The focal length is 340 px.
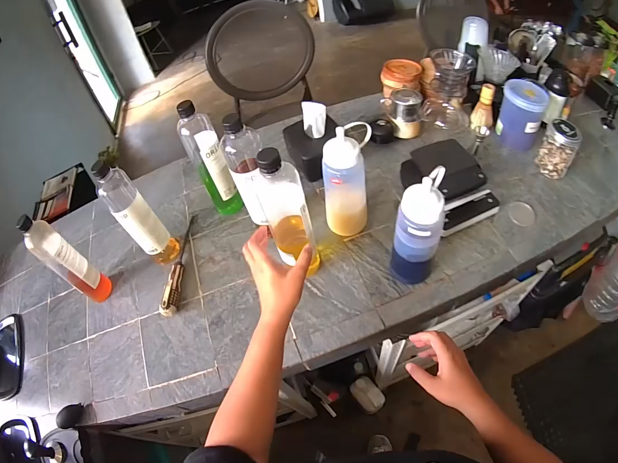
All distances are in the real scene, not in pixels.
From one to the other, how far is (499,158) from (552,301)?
628 mm

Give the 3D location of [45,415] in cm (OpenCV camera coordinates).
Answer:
(-59.0, 39.2, 50.0)

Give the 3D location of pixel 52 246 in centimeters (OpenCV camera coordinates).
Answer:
(-48.4, 1.9, 51.0)

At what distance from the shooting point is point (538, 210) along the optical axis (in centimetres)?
63.7

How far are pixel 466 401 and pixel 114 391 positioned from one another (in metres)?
0.615

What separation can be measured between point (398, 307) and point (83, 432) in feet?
2.204

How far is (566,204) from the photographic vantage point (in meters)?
0.637

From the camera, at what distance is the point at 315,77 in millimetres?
2553

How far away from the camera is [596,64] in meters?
0.829

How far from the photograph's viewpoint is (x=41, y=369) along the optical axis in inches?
22.52

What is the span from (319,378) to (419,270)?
85.5 centimetres

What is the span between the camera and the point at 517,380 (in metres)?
1.226

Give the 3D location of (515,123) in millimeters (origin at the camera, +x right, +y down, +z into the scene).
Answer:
(509, -278, 709)

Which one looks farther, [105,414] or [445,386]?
[105,414]

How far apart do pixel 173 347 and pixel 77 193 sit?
1.155 m

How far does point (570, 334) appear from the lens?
4.166 ft

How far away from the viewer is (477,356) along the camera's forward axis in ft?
4.417

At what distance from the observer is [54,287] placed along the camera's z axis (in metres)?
0.699

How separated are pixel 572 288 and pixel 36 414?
171.2 centimetres
